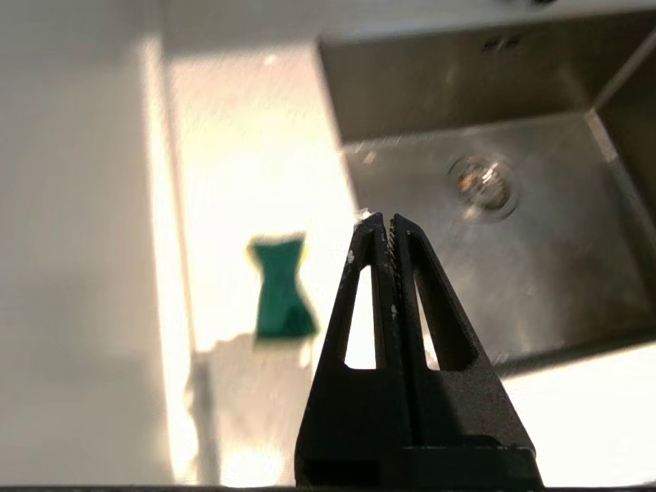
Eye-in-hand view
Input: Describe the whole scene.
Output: A black gripper points up from the bottom of the view over a kitchen sink area. A metal basin with a round drain is on the right, and a green sponge lies on the bright, shiny surface to the left. The background is somewhat blurry, with strong light reflecting off the counter.
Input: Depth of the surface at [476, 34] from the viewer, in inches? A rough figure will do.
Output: 22 in
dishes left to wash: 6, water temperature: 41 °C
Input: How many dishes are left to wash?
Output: There are 6 dishes left to wash.
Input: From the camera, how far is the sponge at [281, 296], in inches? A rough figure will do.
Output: 15 in
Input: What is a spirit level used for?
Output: A spirit level is used to check whether a surface is level or upright.
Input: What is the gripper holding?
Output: The gripper doesn't appear to be holding anything.
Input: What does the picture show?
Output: It shows a black gripper above a metal sink, with a green sponge on the surface beside it.
